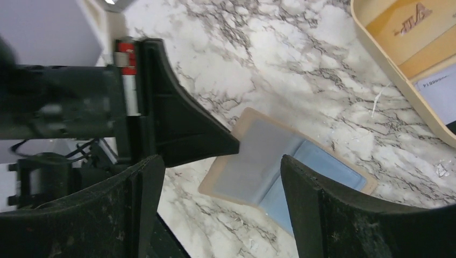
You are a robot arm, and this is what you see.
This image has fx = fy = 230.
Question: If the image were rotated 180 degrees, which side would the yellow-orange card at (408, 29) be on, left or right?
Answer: left

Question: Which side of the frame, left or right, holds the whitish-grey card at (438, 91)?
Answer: right

